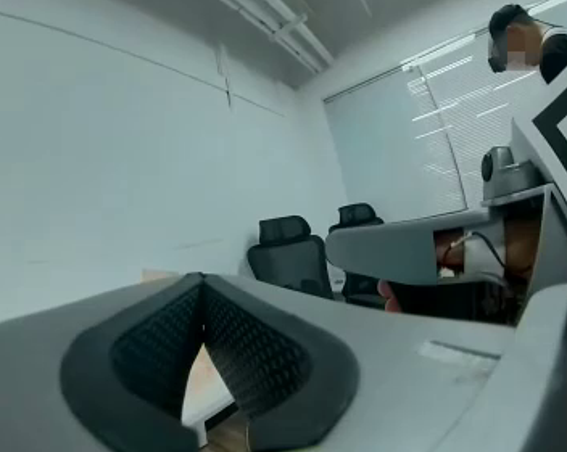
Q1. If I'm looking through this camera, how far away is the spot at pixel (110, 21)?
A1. 0.78 m

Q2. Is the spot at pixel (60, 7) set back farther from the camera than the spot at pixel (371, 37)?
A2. no

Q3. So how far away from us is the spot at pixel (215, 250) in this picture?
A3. 1.38 m

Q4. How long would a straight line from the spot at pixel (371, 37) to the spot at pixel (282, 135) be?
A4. 1.62 m

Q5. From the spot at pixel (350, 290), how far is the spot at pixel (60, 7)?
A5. 2.66 m

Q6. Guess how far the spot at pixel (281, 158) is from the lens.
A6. 2.18 m

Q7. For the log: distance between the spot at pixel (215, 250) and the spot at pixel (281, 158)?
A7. 1.16 m

